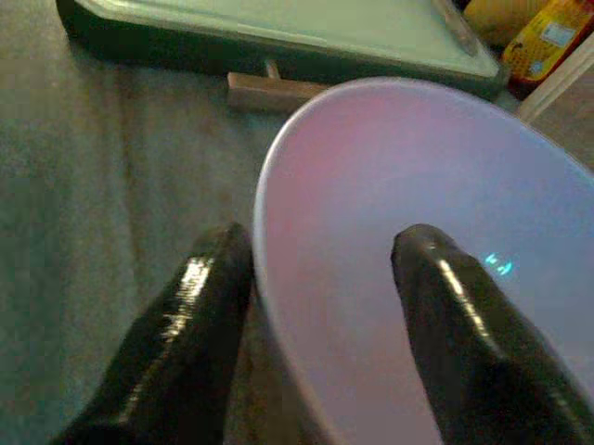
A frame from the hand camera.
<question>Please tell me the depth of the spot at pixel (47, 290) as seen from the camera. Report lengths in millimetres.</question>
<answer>122 mm</answer>
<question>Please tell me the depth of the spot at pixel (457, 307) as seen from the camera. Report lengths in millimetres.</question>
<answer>67 mm</answer>
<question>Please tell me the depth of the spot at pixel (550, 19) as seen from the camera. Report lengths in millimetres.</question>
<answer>281 mm</answer>
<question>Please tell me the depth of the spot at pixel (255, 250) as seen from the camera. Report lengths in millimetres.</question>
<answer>93 mm</answer>
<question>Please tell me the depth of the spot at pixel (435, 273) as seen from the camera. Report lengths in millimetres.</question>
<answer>76 mm</answer>
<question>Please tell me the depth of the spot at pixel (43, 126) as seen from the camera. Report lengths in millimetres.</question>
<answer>158 mm</answer>
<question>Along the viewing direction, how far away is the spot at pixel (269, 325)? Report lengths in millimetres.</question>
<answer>80 mm</answer>
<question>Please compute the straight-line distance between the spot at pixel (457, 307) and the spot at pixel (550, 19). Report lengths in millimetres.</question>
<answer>317 mm</answer>
